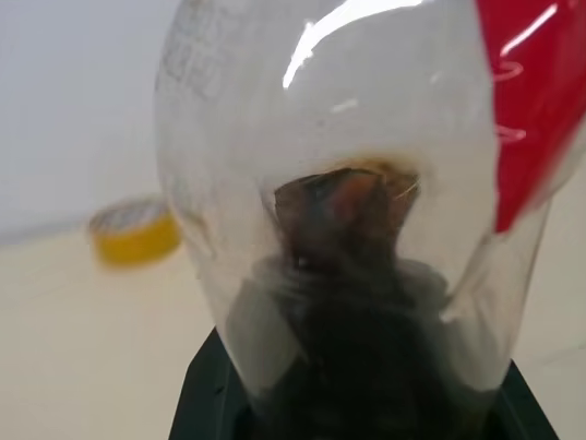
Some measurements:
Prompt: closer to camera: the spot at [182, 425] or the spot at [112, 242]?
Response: The spot at [182, 425]

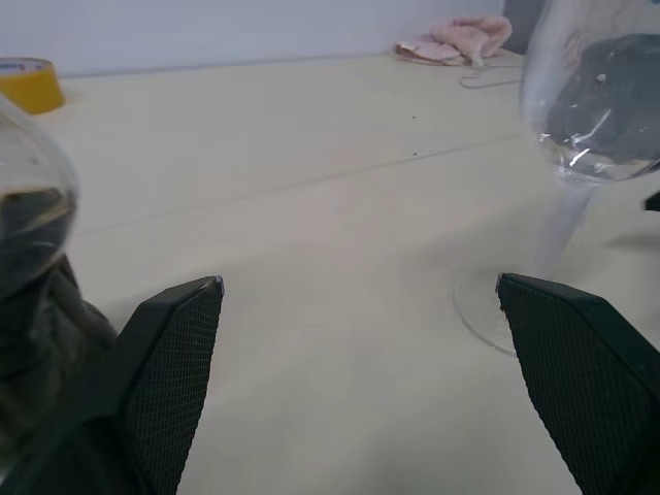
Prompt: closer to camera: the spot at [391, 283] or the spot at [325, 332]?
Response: The spot at [325, 332]

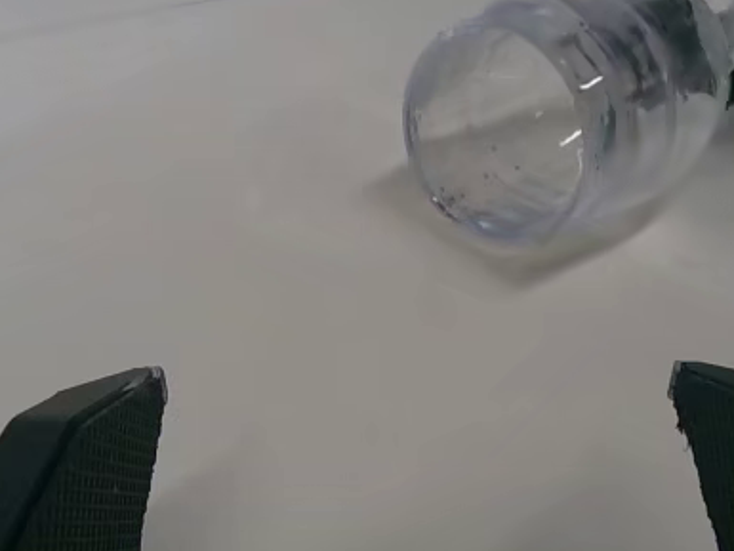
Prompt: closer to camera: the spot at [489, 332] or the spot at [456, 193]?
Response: The spot at [489, 332]

